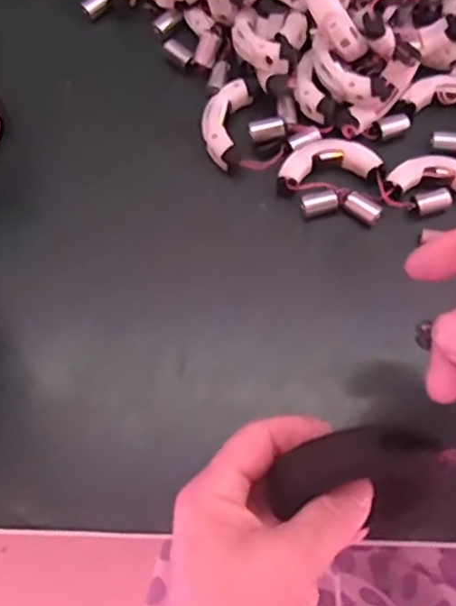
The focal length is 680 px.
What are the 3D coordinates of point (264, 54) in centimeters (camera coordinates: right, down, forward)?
(2.0, -13.8, 37.4)

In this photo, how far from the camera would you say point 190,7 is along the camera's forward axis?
1.331 ft

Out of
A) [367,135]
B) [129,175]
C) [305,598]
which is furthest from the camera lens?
[129,175]

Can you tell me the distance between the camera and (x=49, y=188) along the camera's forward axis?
1.335 ft

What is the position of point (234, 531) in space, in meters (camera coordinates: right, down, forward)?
(0.003, 0.083, 0.252)

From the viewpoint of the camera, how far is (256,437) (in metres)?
0.274

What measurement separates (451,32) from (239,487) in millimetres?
279

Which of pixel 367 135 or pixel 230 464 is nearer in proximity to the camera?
pixel 230 464

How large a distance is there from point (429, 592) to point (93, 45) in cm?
43.5

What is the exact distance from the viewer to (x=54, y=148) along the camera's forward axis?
16.05 inches

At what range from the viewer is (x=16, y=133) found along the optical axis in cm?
39.8

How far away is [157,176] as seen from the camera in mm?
423

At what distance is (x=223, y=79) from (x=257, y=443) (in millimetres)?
224

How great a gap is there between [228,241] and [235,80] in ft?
0.318

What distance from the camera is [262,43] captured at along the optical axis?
373 mm

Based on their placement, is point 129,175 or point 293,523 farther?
point 129,175

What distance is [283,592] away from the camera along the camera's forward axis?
23.9cm

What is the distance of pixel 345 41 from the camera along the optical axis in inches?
14.45

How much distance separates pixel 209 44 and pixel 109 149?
8.6 centimetres

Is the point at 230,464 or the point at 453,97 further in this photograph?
the point at 453,97

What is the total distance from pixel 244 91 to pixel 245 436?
0.208m

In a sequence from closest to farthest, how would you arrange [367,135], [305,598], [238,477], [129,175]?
1. [305,598]
2. [238,477]
3. [367,135]
4. [129,175]

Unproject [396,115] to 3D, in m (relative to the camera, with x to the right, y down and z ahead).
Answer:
(0.097, -0.108, 0.384)
